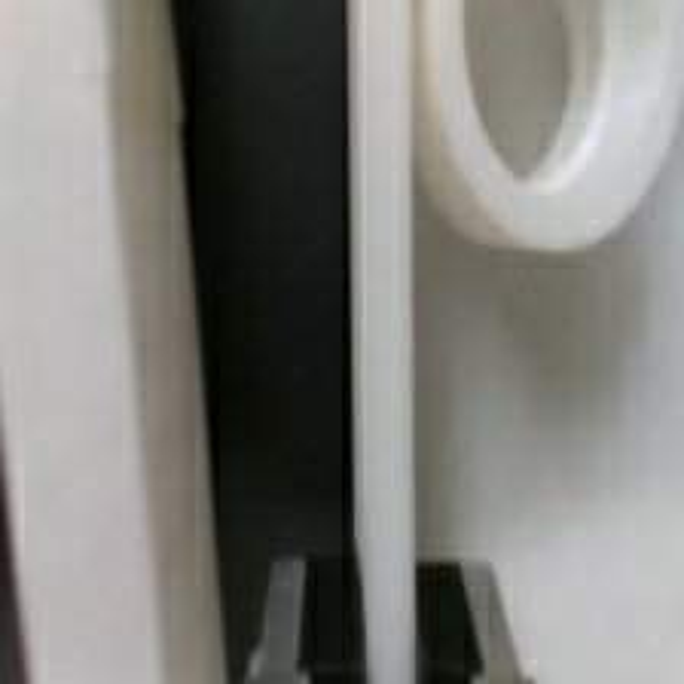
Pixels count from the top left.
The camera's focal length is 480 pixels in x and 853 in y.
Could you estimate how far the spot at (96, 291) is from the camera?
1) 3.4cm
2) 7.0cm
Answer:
2
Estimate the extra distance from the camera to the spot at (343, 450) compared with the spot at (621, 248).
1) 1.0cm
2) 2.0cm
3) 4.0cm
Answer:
2
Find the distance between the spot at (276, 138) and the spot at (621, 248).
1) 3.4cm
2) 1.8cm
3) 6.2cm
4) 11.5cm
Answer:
3
